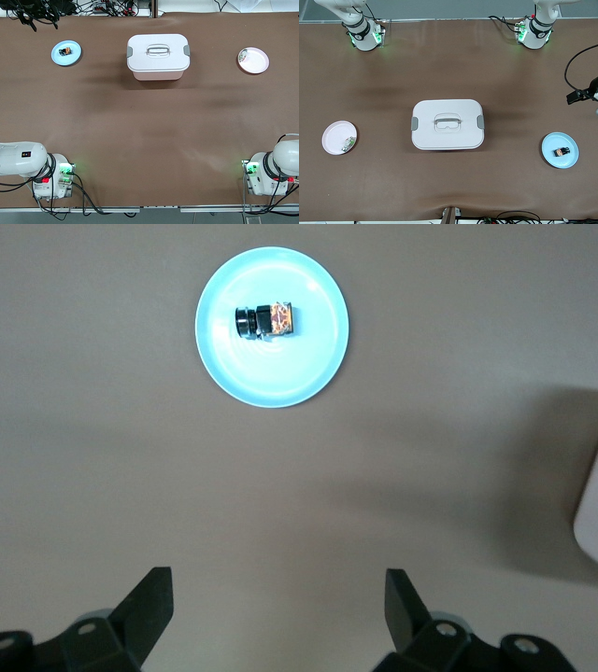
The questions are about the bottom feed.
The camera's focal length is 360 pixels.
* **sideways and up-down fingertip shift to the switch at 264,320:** 3.5 cm to the left; 19.2 cm up.
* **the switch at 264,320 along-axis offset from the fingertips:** 27.5 cm.
